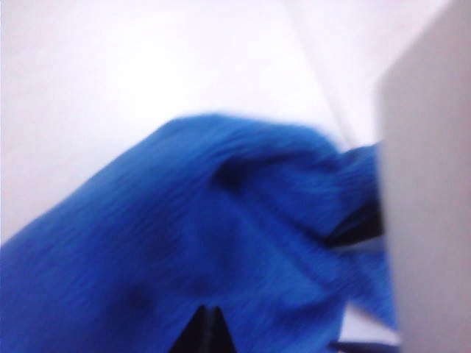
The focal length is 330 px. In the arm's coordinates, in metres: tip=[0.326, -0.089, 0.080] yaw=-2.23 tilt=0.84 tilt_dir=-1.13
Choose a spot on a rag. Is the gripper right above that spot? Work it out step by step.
Rag: at (184, 243)
Going straight down, the gripper lands at: (169, 294)
Gap right in the picture: about 0.003 m
Gap up in the picture: about 0.019 m
Picture right, in the arm's axes = (cos(yaw), sin(yaw)) = (cos(-2.23), sin(-2.23)) = (-0.612, -0.790)
Picture up, in the arm's axes = (-sin(yaw), cos(yaw)) = (0.790, -0.612)
Move = gap right * picture right + gap up * picture up = 0.003 * (-0.612, -0.790) + 0.019 * (0.790, -0.612) = (0.013, -0.014) m
Target = tip + move = (0.326, -0.089) + (0.013, -0.014) = (0.339, -0.103) m
Length of the move = sqrt(0.013^2 + (-0.014)^2) = 0.019 m
Lined up (within 0.02 m)? 0.019 < 0.02, so yes
